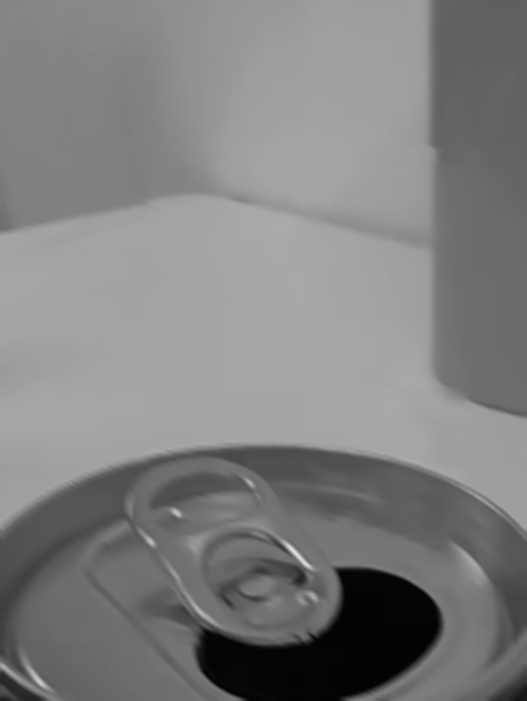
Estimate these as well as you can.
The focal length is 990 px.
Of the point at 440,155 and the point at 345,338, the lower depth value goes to the point at 440,155.
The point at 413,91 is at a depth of thirty inches.
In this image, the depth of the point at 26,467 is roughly eighteen inches.
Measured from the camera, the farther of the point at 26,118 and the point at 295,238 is the point at 26,118.
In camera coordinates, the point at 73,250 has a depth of thirty-three inches.
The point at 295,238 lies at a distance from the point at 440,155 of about fourteen inches.
